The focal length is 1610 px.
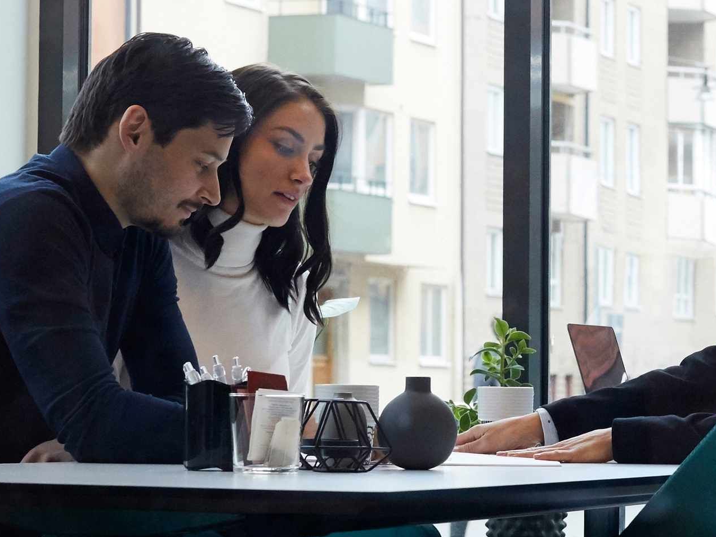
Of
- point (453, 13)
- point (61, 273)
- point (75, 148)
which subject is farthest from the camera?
point (453, 13)

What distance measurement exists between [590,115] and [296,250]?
8.42 meters

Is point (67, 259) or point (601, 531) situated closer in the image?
point (67, 259)

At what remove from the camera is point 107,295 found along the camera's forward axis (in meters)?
2.15

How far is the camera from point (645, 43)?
11837 millimetres

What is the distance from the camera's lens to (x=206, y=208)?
272 centimetres

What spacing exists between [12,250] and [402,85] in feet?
42.9

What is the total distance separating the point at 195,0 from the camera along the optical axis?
220 inches

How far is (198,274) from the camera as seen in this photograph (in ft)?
9.01

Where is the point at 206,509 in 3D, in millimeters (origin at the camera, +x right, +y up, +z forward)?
(-107, -173, 1187)

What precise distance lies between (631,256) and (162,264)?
9318mm

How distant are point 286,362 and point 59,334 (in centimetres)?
111

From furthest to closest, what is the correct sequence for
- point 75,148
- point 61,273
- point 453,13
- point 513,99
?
point 453,13 → point 513,99 → point 75,148 → point 61,273

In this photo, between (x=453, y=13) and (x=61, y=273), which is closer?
(x=61, y=273)

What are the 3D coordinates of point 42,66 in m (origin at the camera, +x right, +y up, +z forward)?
(-0.75, 0.49, 4.04)

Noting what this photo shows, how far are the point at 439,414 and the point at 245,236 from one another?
1238 millimetres

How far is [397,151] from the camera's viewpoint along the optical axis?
16632mm

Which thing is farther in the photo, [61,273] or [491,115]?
[491,115]

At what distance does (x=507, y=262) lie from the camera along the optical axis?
3.38 m

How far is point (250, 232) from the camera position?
277 centimetres

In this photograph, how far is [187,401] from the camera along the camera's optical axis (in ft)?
5.12

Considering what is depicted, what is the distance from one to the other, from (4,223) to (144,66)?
39 centimetres

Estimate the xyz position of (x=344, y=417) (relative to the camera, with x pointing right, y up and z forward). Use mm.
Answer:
(-12, -143, 1560)
